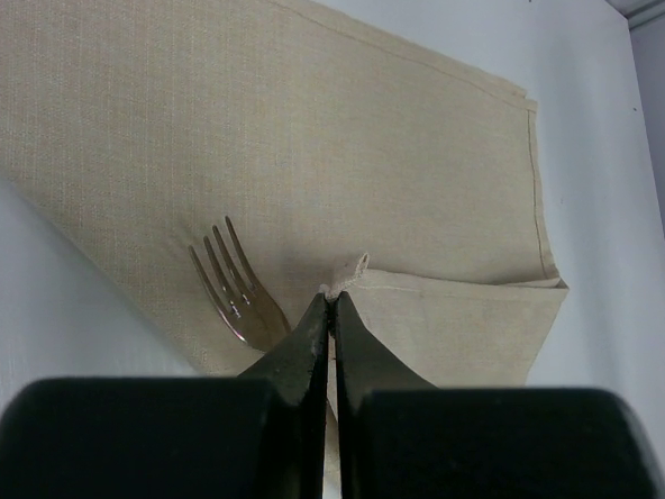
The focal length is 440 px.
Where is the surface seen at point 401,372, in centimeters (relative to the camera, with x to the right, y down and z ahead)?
(1.3, 2.4, 8.6)

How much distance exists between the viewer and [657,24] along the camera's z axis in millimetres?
656

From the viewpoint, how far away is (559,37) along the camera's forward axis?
0.474m

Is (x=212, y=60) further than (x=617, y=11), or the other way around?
(x=617, y=11)

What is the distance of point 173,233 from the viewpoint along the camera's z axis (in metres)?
0.187

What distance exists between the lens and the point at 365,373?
8.5 cm

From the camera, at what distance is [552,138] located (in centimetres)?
42.0

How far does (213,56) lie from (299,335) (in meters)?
0.161

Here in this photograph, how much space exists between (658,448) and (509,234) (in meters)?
0.347

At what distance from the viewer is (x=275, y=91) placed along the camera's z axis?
23.0 centimetres

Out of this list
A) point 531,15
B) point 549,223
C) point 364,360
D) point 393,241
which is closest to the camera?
point 364,360

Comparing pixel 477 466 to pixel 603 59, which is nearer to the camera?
pixel 477 466

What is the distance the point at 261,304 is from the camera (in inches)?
8.14

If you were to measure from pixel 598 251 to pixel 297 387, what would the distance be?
46.8 centimetres

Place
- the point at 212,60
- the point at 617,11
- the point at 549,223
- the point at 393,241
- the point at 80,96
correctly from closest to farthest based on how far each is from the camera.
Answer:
the point at 80,96
the point at 212,60
the point at 393,241
the point at 549,223
the point at 617,11

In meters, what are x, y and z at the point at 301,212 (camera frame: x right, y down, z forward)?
(-0.016, -0.019, 0.229)

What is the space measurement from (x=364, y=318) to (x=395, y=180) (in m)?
0.090

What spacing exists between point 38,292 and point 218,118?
10.6cm

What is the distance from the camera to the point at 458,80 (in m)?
0.335

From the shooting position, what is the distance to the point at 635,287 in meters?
0.502

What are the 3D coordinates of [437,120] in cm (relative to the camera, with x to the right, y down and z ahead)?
(7.4, -9.1, 31.1)

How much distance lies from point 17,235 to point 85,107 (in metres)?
0.056
